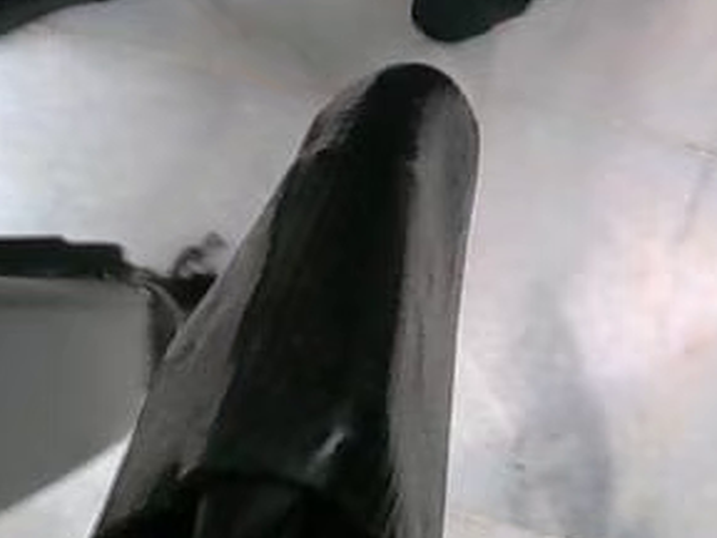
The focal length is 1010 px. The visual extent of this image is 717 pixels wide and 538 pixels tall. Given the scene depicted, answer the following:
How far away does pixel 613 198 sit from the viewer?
0.759 metres

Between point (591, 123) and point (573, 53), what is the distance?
0.057 m

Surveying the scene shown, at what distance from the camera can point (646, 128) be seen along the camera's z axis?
0.761 m

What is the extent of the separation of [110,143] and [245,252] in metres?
0.706

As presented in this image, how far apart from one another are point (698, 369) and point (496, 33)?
1.003 ft

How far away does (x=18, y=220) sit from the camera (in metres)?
0.755

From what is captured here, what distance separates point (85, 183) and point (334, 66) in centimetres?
19.7

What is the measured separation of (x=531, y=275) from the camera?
757mm

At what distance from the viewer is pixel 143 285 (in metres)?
0.406

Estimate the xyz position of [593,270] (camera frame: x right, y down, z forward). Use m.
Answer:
(0.181, 0.002, 0.758)

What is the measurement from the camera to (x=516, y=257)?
0.758 m

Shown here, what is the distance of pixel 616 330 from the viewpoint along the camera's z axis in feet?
2.484

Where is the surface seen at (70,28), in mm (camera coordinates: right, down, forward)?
(-209, -178, 757)

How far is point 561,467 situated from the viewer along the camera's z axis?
2.478ft

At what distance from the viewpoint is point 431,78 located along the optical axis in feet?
0.332

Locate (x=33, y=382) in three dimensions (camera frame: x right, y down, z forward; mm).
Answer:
(-88, 30, 297)

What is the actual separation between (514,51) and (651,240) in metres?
0.183
